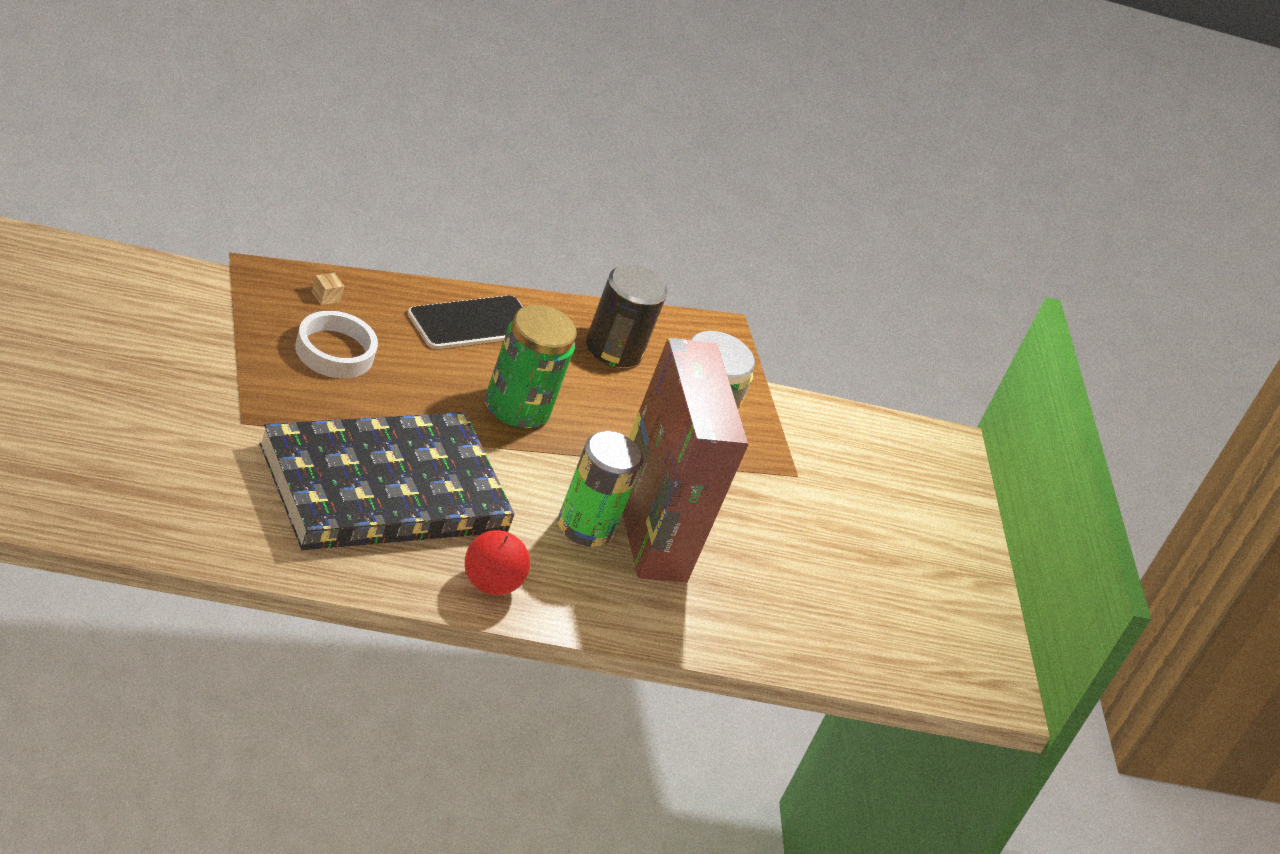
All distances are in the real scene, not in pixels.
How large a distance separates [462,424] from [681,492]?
0.29m

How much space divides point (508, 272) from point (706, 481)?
1.84 metres

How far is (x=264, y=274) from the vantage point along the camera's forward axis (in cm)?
261.9

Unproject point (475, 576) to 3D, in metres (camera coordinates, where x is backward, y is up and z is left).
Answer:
(-2.301, -0.157, 0.173)

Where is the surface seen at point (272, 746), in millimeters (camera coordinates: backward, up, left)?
(-3111, -454, 522)

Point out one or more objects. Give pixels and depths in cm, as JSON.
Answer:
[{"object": "can", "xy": [626, 316], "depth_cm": 263.0}, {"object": "jar", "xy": [531, 366], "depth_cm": 248.1}]

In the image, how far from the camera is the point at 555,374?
2.50 meters

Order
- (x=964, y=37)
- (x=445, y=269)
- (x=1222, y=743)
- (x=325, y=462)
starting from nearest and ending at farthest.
(x=325, y=462) → (x=1222, y=743) → (x=445, y=269) → (x=964, y=37)

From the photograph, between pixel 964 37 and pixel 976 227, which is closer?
pixel 976 227

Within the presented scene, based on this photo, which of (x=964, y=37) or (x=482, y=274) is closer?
(x=482, y=274)

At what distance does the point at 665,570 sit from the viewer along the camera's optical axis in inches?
95.16

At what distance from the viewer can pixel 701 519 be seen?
2371 millimetres

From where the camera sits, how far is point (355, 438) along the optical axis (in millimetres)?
2408

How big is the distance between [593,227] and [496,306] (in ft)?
5.35

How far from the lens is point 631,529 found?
2455 mm

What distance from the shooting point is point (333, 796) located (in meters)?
3.08

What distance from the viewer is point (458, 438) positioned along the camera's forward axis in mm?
2458

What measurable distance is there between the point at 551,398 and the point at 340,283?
0.30 m
